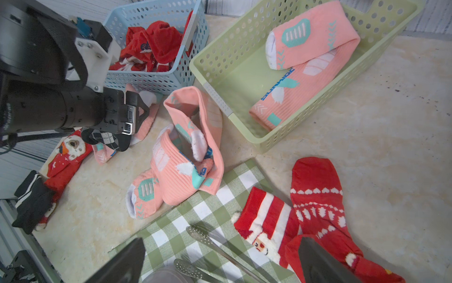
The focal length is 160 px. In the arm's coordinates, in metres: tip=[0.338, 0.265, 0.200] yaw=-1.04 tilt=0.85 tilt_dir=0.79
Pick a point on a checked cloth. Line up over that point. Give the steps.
Checked cloth: pixel (203, 203)
Spot straight below the gripper: (252, 224)
Error right in the image ≈ -0.084 m
Error up in the image ≈ 0.029 m
Image right, in the arm's axes = (cos(yaw), sin(yaw)) = (cos(-1.04), sin(-1.04)) = (0.506, -0.862)
Image up, in the arm's axes = (-sin(yaw), cos(yaw)) = (0.862, 0.506)
Move = error right × image right + error up × image up = -0.084 × (0.506, -0.862) + 0.029 × (0.862, 0.506) = (-0.018, 0.087) m
Goal = tip + move = (0.338, 0.265) + (-0.018, 0.087) = (0.320, 0.352) m
Distance to move = √((-0.018)² + 0.087²) = 0.089 m
Lined up to begin with (within 0.02 m)? 0.089 ≥ 0.02, so no
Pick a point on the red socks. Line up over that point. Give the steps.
Red socks: pixel (316, 208)
Spot straight below the gripper: (252, 224)
Error right in the image ≈ 0.091 m
Error up in the image ≈ 0.021 m
Image right, in the arm's axes = (cos(yaw), sin(yaw)) = (cos(-1.04), sin(-1.04)) = (0.506, -0.862)
Image up, in the arm's axes = (-sin(yaw), cos(yaw)) = (0.862, 0.506)
Move = error right × image right + error up × image up = 0.091 × (0.506, -0.862) + 0.021 × (0.862, 0.506) = (0.064, -0.068) m
Goal = tip + move = (0.338, 0.265) + (0.064, -0.068) = (0.402, 0.197) m
Distance to move = √(0.064² + (-0.068)²) = 0.093 m
Lined up to begin with (within 0.02 m)? 0.093 ≥ 0.02, so no
